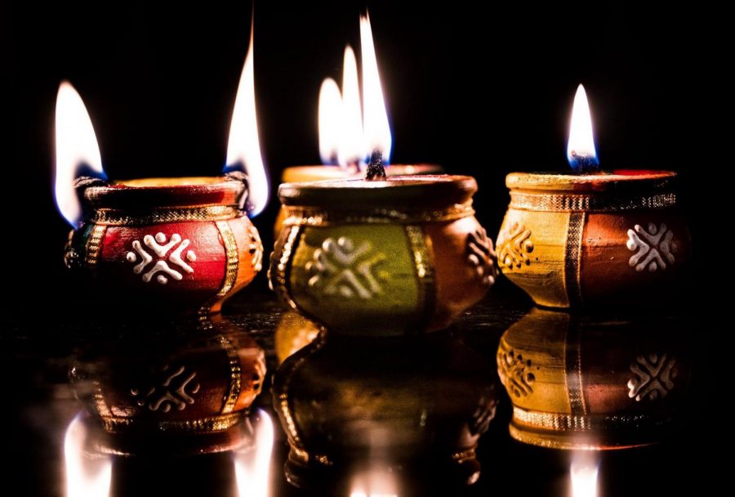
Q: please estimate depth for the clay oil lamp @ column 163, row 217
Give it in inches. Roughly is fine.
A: 21 inches
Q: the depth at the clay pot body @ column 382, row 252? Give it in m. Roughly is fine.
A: 0.48 meters
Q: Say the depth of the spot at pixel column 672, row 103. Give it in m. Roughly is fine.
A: 0.66 meters
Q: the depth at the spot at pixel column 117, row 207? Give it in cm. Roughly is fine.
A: 53 centimeters
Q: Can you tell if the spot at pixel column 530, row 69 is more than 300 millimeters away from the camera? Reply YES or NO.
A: YES
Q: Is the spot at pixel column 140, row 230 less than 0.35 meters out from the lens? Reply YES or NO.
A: NO
